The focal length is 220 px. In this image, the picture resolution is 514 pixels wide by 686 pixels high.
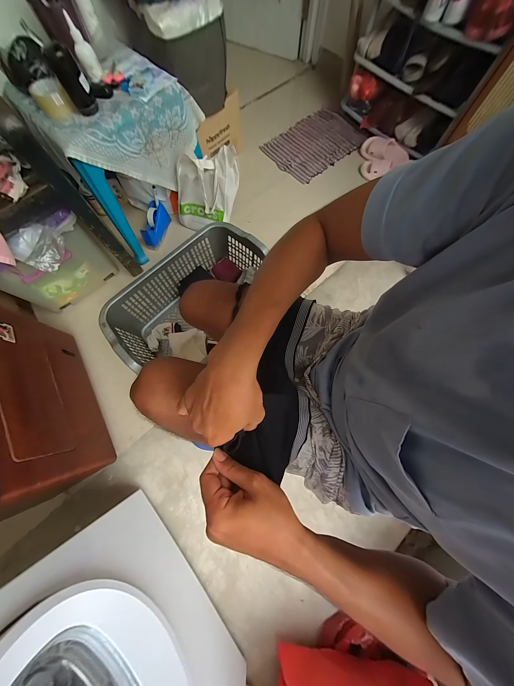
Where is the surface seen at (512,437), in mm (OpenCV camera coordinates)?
(192, 71, 165)

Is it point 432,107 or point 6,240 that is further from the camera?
point 432,107

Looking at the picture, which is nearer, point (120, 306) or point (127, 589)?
point (127, 589)

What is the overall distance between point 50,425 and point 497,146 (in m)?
0.939

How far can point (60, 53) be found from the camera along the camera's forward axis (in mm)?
558

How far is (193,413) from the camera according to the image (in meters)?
0.258

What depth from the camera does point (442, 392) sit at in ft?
0.722

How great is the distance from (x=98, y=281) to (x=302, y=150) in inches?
48.61

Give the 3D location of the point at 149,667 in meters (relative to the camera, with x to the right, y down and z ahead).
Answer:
(-0.210, 0.634, 0.431)

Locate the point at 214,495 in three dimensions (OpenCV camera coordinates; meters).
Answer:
(-0.047, 0.167, 0.242)

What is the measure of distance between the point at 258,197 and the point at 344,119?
2.040 feet

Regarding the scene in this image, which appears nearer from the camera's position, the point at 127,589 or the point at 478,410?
the point at 478,410

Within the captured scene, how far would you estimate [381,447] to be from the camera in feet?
0.924

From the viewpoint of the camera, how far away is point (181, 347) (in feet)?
2.825

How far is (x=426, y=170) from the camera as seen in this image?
0.694 ft

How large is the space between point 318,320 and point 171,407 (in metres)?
0.324

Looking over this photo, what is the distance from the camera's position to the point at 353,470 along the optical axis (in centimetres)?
37.1

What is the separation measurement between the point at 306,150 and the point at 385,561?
159.5 centimetres

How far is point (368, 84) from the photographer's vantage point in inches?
41.65

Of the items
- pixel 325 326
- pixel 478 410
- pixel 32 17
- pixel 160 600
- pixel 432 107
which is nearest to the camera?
pixel 478 410

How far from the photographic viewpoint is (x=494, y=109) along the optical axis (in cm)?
91.7

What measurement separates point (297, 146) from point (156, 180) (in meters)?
0.817

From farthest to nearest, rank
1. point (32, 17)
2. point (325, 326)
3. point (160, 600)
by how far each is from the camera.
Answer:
point (32, 17) > point (160, 600) > point (325, 326)
